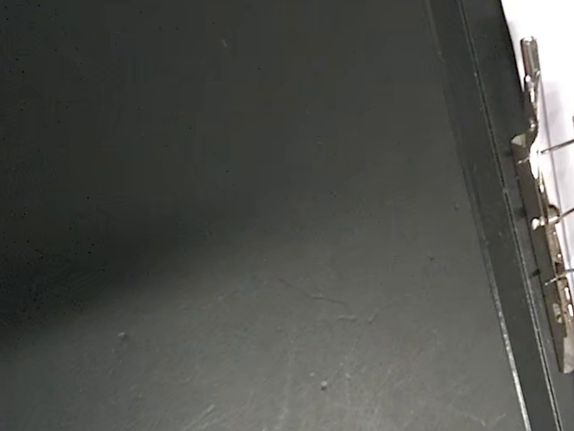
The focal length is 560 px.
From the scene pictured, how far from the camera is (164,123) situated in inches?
6.98

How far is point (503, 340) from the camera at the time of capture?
0.21 metres

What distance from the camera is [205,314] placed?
0.587 ft

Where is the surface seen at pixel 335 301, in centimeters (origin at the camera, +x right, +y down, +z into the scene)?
(1.8, 2.7, 19.0)

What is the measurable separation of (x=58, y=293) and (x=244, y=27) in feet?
0.29

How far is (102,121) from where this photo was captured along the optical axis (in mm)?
173

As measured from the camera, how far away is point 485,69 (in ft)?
0.69

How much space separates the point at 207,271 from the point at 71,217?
0.123 feet

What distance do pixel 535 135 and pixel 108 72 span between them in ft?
0.50

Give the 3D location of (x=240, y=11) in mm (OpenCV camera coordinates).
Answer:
(-11, -57, 184)

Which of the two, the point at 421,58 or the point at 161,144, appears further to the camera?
the point at 421,58

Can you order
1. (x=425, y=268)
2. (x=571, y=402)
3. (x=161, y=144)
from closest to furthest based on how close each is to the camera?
(x=161, y=144), (x=425, y=268), (x=571, y=402)

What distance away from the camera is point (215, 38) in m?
0.18

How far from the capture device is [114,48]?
17.4cm

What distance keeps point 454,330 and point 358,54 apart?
0.325 feet

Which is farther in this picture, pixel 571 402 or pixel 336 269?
pixel 571 402

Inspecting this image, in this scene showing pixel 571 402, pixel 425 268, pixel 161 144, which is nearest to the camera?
pixel 161 144

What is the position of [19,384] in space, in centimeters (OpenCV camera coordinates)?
(-6.7, 4.3, 16.6)

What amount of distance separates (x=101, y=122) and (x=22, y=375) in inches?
2.61

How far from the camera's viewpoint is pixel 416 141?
7.87 inches

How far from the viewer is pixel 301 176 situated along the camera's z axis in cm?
18.8

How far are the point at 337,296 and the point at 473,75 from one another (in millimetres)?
93

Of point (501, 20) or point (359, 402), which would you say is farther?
point (501, 20)
